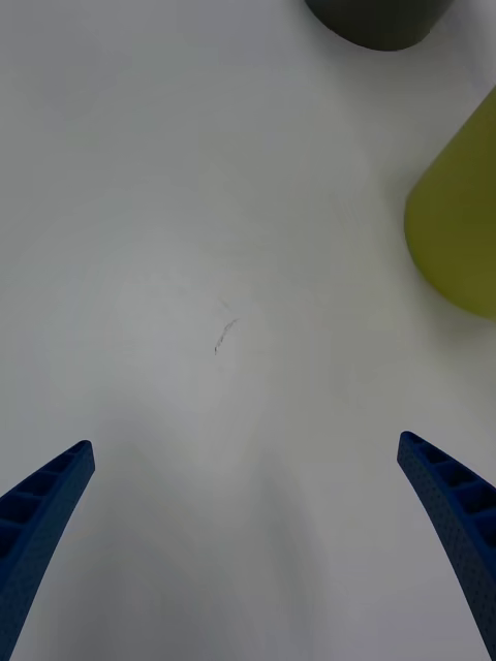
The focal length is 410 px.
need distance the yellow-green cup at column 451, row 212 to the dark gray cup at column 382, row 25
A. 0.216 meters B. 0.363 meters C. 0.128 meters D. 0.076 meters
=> A.
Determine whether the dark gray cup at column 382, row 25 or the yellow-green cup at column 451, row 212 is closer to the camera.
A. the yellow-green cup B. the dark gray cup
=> A.
